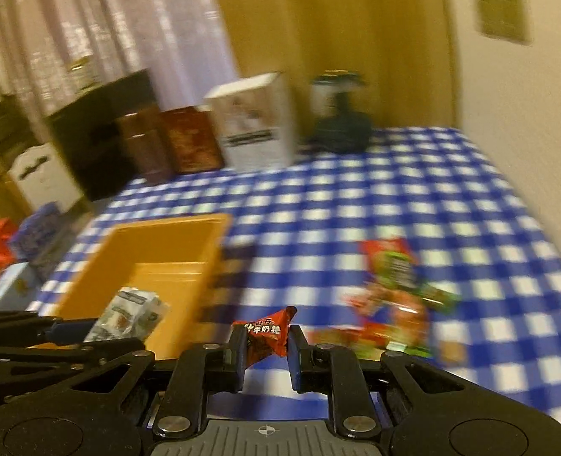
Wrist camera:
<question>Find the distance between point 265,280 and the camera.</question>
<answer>389 millimetres</answer>
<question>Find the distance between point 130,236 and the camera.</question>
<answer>461 millimetres</answer>
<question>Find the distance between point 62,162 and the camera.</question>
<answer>1345 millimetres</answer>
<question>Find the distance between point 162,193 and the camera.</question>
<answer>677 millimetres</answer>
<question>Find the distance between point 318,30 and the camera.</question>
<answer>578 millimetres</answer>
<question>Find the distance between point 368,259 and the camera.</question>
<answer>351 millimetres</answer>
